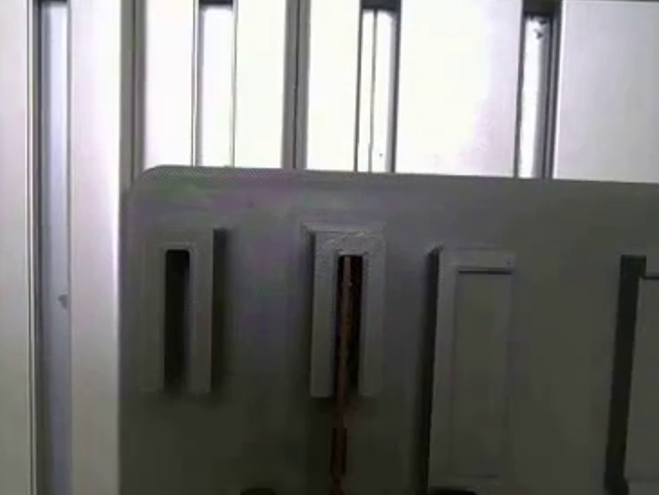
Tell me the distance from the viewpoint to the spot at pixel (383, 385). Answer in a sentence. Looking through the camera, the spot at pixel (383, 385) is about 6.6 in away.
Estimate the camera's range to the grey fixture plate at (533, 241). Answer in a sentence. From the viewpoint of this photo, the grey fixture plate at (533, 241) is 6.7 in away.
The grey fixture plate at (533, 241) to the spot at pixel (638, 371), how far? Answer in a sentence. The vector from the grey fixture plate at (533, 241) to the spot at pixel (638, 371) has a length of 1.5 in.
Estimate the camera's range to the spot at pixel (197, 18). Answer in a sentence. The spot at pixel (197, 18) has a depth from the camera of 7.0 in.
